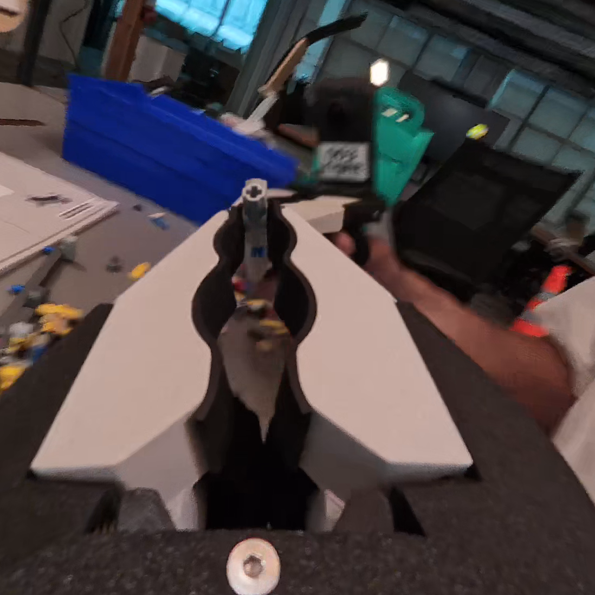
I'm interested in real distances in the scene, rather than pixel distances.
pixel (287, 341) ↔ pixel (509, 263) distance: 4667 mm
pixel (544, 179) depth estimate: 1225 mm
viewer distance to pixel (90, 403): 72 mm
